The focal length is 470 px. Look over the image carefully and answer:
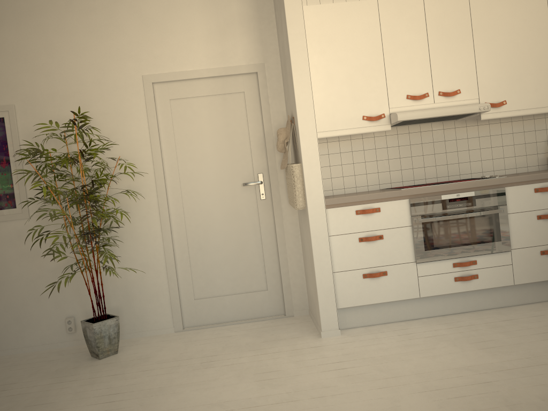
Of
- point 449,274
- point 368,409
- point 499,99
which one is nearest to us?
point 368,409

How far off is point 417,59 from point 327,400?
2.47 meters

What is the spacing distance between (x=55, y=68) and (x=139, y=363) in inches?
90.4

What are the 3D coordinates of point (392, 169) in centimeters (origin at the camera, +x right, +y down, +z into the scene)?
(96, -26, 384)

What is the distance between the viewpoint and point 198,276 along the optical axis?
3.80 meters

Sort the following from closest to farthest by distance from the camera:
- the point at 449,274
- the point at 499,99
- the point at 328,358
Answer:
1. the point at 328,358
2. the point at 449,274
3. the point at 499,99

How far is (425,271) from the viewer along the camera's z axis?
331 centimetres

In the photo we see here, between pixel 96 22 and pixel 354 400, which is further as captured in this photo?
pixel 96 22

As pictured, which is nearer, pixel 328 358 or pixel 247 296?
pixel 328 358

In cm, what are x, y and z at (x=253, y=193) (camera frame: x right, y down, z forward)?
(-17, -6, 381)

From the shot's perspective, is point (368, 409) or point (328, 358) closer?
point (368, 409)

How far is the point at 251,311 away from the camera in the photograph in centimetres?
382

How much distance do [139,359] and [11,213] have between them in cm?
154

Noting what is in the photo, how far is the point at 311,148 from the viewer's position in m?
3.18

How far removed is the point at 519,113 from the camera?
11.7 feet

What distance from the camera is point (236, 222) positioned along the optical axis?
380cm

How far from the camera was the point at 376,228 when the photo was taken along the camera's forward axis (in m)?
3.28

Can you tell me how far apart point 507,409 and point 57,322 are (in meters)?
3.16

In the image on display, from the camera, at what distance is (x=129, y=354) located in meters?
3.35

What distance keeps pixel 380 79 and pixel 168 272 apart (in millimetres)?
2185

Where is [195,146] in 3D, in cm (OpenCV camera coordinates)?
(-63, -44, 377)

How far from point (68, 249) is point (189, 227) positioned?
0.95 meters

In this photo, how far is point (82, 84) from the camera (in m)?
3.66
